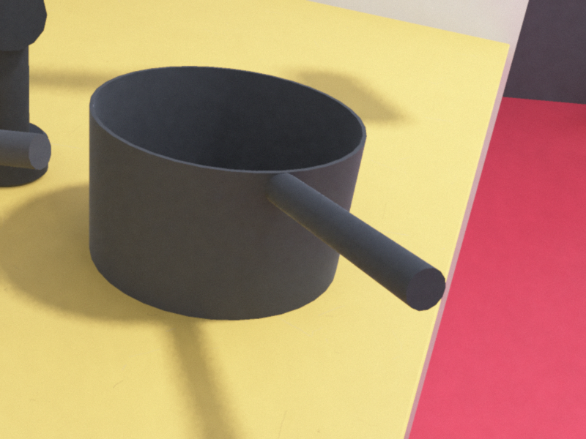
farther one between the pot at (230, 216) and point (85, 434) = pot at (230, 216)
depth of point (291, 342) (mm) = 563
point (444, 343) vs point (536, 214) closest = point (444, 343)
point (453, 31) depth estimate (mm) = 1378
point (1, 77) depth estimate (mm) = 662
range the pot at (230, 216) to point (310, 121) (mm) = 179
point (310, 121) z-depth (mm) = 684
